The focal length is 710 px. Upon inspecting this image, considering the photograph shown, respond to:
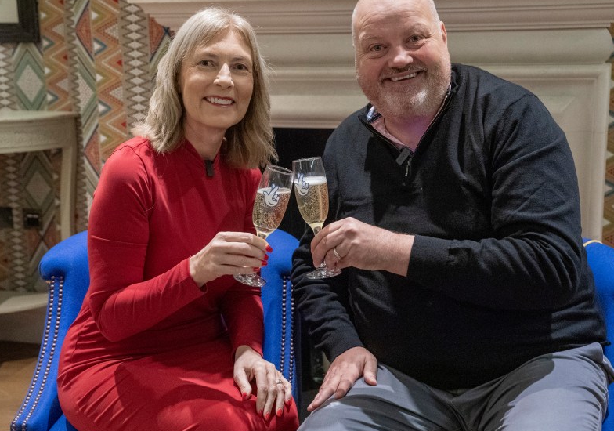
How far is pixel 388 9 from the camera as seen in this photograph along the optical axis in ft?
5.36

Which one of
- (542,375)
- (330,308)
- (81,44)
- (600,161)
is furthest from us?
(81,44)

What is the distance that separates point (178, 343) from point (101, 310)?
0.21 metres

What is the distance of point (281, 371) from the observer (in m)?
1.74

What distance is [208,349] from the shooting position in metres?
1.66

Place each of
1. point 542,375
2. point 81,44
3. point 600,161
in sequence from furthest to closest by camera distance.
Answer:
1. point 81,44
2. point 600,161
3. point 542,375

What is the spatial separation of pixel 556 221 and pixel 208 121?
30.6 inches

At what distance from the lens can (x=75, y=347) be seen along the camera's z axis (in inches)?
63.9

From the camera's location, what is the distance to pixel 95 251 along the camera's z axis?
151cm

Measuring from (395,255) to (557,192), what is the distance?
36 cm

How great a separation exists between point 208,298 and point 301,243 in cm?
28

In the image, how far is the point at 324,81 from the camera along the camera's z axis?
8.20 ft

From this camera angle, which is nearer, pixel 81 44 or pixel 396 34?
pixel 396 34

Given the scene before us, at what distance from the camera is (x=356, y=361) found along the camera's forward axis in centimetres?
159

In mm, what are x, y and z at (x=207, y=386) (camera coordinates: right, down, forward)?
(-212, 363, 1521)

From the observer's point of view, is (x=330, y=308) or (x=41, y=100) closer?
(x=330, y=308)

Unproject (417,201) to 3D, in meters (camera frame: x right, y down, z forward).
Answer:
(0.25, -0.03, 1.61)

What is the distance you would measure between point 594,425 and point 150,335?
942 mm

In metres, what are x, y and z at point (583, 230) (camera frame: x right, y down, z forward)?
(0.90, 0.05, 2.31)

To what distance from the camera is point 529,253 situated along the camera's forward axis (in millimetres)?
1416

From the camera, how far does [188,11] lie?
2.53 metres

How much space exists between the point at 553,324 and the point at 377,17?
2.59ft
